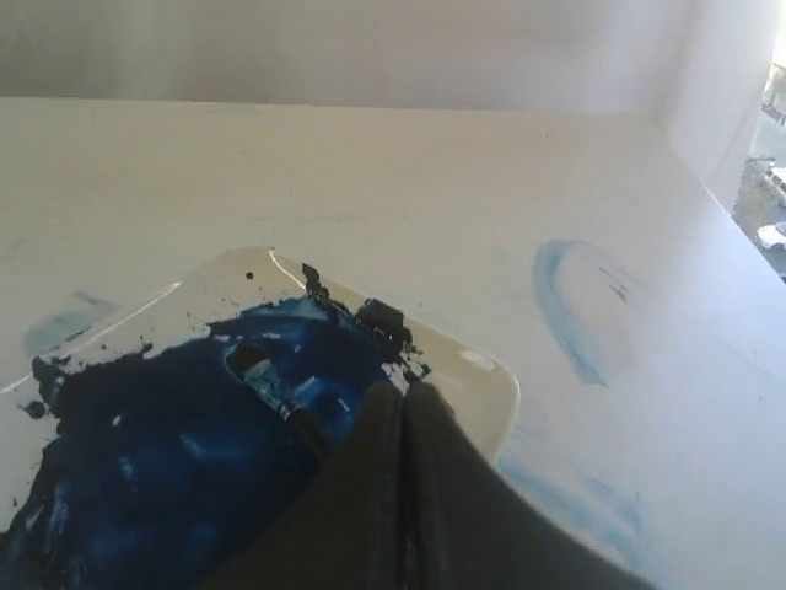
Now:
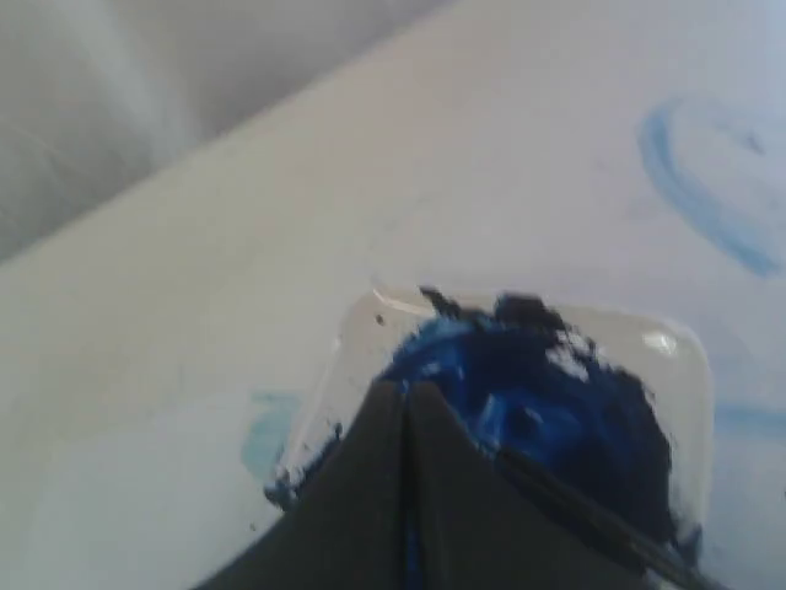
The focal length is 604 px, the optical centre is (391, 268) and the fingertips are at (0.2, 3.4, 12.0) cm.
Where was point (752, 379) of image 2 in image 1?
[546, 448]
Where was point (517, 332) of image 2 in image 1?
[366, 337]
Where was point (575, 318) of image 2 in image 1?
[422, 344]
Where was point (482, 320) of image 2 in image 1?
[340, 315]
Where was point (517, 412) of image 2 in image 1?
[330, 398]
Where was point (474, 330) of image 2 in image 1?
[330, 320]
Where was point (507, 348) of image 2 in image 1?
[350, 347]
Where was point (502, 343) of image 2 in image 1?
[348, 341]
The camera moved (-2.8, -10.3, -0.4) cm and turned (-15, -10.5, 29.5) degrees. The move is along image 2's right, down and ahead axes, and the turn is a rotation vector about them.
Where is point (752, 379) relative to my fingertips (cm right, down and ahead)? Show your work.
Same point in image 1: (546, 448)
Lens distortion: small
Without the rotation = (546, 448) rotated by (15, 10.5, -29.5) degrees = (695, 166)
Disparity in y = 166 − 379 = -213 px
Pixels from centre = 166 − 268 = -102 px
Depth = (focal length × move down − pixels from centre × move ahead) / disparity = (604 × (-10.3) − (-102) × (-0.4)) / (-213) = (-6221.2 − 40.8) / (-213) = -6262 / (-213) = 29.4 cm
Right of the camera ≈ 17.3 cm
Down from the camera ≈ 5.3 cm
From the fingertips = (right, down, depth) − fingertips = (17.3, 5.3, 29.4) − (0.2, 3.4, 12.0) = (17.1, 1.9, 17.4) cm
Would the fingertips close on that exact spot? no
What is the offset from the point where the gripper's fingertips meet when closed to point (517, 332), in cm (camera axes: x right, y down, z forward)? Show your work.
Same point in image 1: (366, 337)
Lens distortion: small
Without the rotation = (366, 337) rotated by (15, 10.5, -29.5) degrees = (471, 159)
Disparity in y = 159 − 332 = -173 px
Pixels from centre = 159 − 268 = -109 px
Depth = (focal length × move down − pixels from centre × move ahead) / disparity = (604 × (-10.3) − (-109) × (-0.4)) / (-173) = (-6221.2 − 43.6) / (-173) = -6264.8 / (-173) = 36.2 cm
Right of the camera = (x − centre x) × depth / focal length = (517 − 391) × 36.2 / 604 = 7.6 cm
Down from the camera = (y − centre y) × depth / focal length = (332 − 268) × 36.2 / 604 = 3.8 cm
From the fingertips = (right, down, depth) − fingertips = (7.6, 3.8, 36.2) − (0.2, 3.4, 12.0) = (7.4, 0.4, 24.2) cm
Would the fingertips close on that exact spot? no
